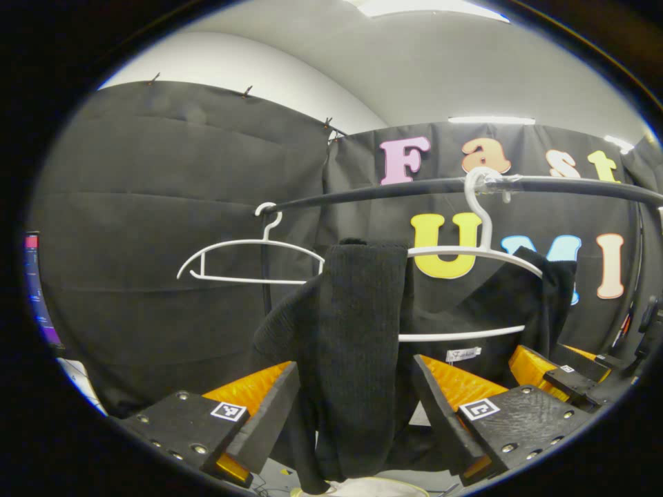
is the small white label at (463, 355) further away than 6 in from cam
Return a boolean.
true
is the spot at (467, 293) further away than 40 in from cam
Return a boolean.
false
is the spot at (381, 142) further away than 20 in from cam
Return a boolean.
true
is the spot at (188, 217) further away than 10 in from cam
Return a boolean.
true
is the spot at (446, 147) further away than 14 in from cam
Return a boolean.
true
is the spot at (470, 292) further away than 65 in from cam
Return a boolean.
false
